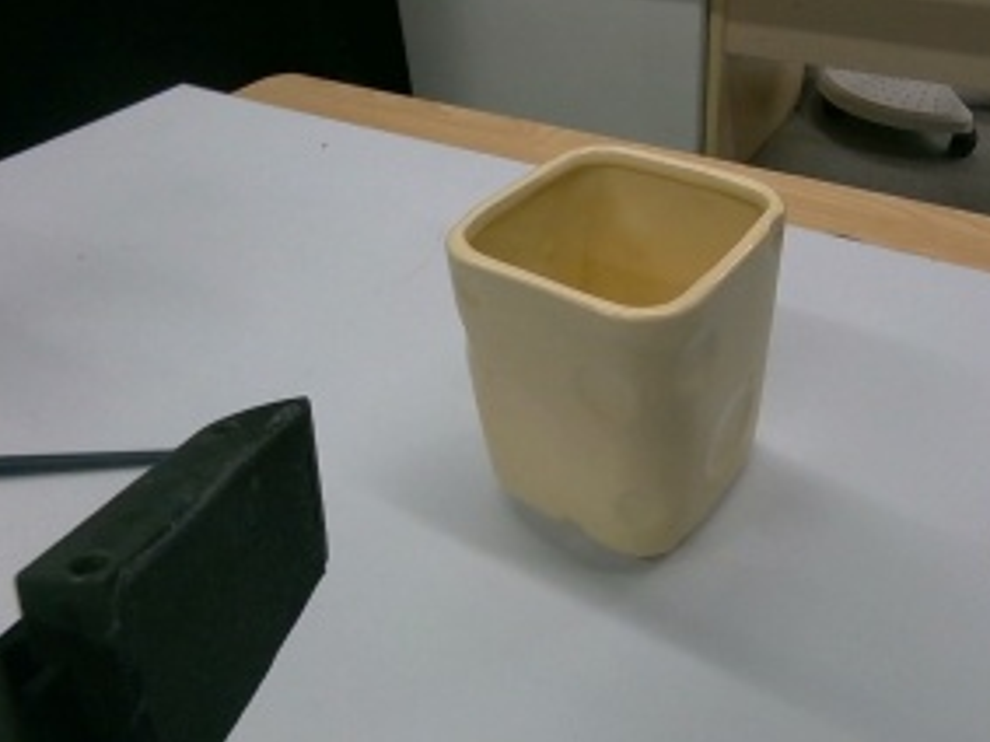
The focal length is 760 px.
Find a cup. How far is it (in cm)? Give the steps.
Pixel: (617, 257)
Edges: (577, 526), (628, 148)
Apparent size = √((628 − 577)² + (526 − 148)²) = 381 px
Real size ≈ 12.7 cm
Depth = focal length × real size / apparent size = 760 × 12.7 / 381 = 25.3 cm
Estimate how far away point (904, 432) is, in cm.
29.9
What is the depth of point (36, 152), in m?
0.542
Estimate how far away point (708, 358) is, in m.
0.208
